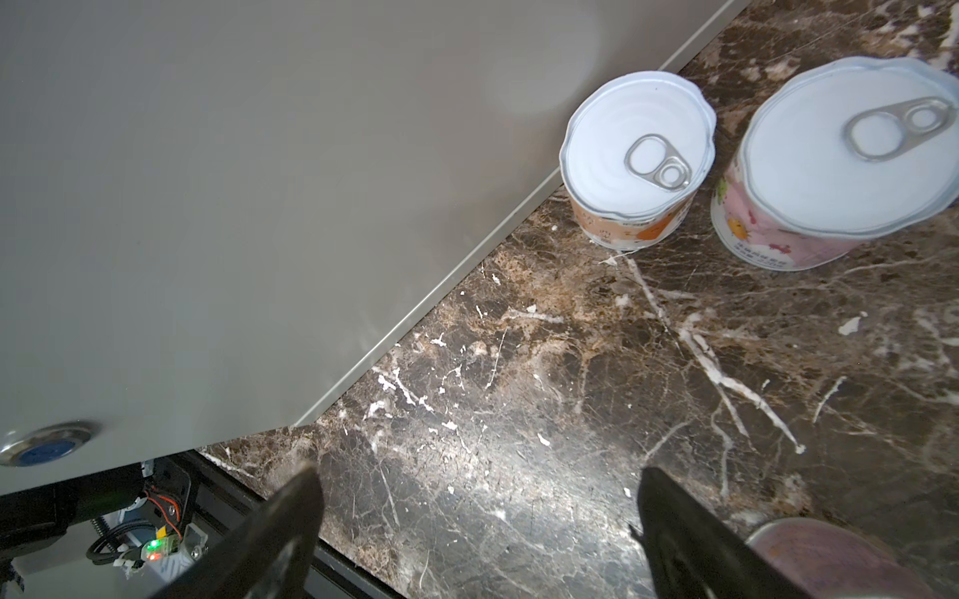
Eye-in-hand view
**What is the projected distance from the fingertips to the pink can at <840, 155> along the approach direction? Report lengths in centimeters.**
8.9cm

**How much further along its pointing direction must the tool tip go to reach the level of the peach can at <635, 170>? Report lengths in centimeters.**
11.9cm

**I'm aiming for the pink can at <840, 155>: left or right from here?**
Right

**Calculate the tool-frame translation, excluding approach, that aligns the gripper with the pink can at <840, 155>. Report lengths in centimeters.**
Right: 15.6cm, then up: 7.3cm

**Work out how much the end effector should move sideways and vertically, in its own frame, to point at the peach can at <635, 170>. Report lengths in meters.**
Right: 0.083m, then up: 0.064m

